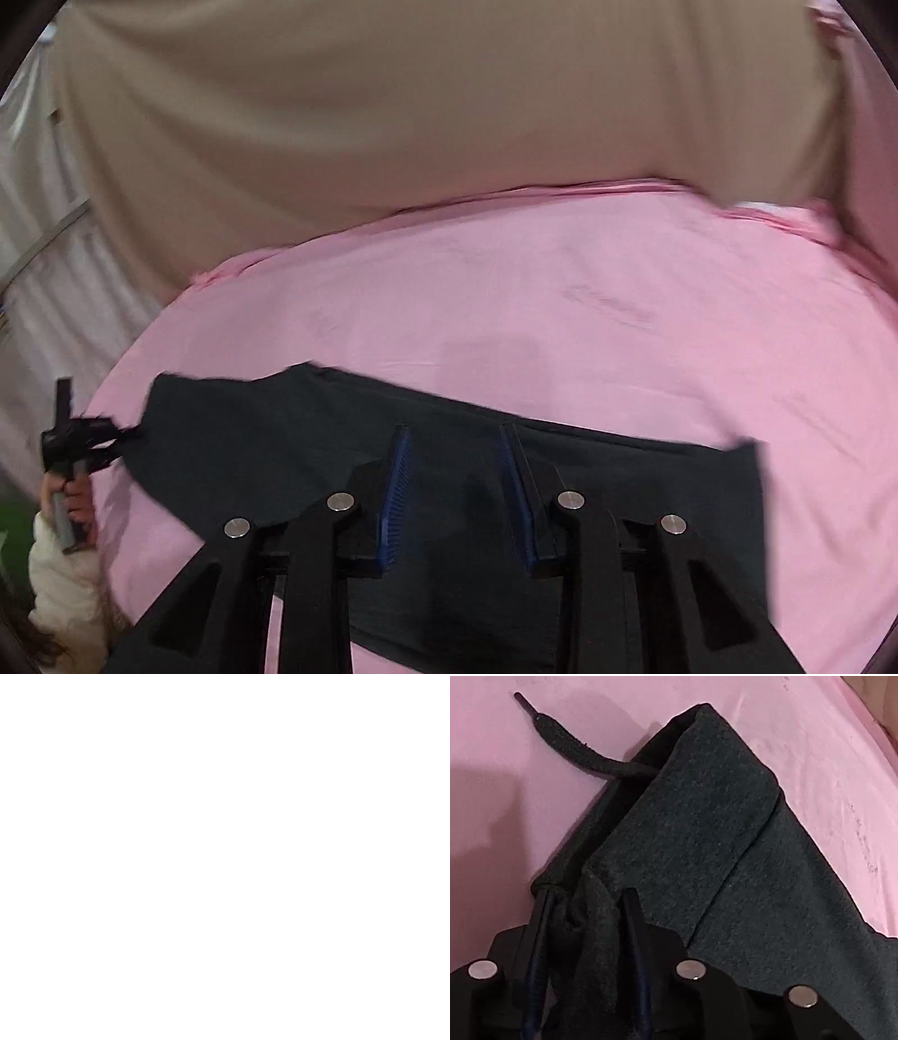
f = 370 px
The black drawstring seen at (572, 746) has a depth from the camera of 160mm.
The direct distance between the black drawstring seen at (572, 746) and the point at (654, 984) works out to 120mm.
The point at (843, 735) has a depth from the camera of 436mm.
